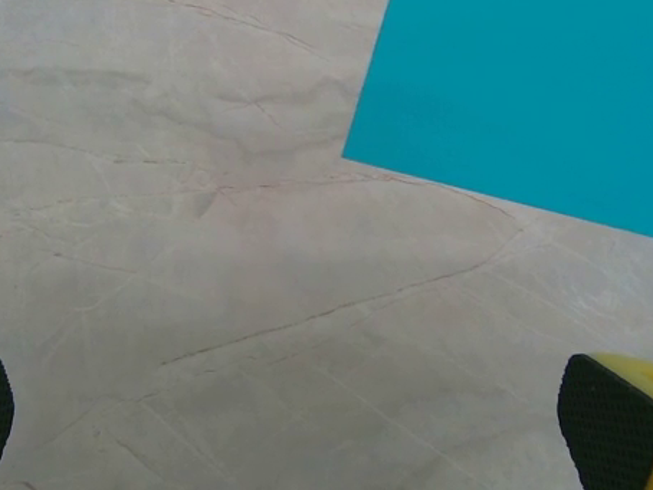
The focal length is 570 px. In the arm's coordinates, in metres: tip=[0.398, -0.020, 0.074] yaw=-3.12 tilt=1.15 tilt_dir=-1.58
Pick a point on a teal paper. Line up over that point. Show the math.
Teal paper: at (560, 69)
Where the gripper would land: (268, 467)
Gap right in the picture ≈ 0.117 m
Gap up in the picture ≈ 0.146 m
Picture right, in the arm's axes = (cos(yaw), sin(yaw)) = (cos(-3.12), sin(-3.12)) = (-1.000, -0.022)
Picture up, in the arm's axes = (-sin(yaw), cos(yaw)) = (0.022, -1.000)
Move = gap right · picture right + gap up · picture up = 0.117 · (-1.000, -0.022) + 0.146 · (0.022, -1.000) = (-0.114, -0.149) m
New position = tip + move = (0.398, -0.020) + (-0.114, -0.149) = (0.284, -0.169) m
Length of the move = √((-0.114)² + (-0.149)²) = 0.188 m
Lined up already (within 0.02 m)? 0.188 ≥ 0.02, so no
